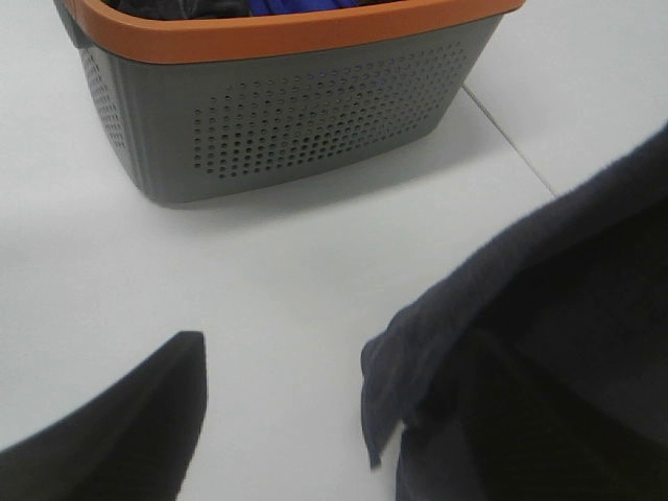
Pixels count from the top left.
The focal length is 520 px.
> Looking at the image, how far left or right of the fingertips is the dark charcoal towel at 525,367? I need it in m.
right 0.035 metres
